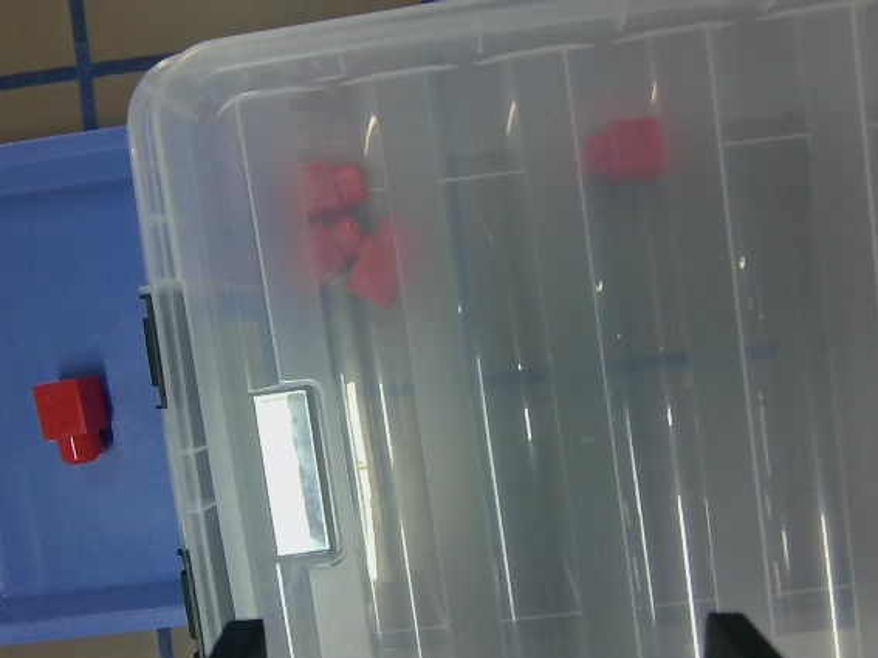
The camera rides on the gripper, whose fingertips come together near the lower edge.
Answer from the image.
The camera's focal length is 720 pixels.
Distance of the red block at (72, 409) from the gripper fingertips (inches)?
15.7 inches

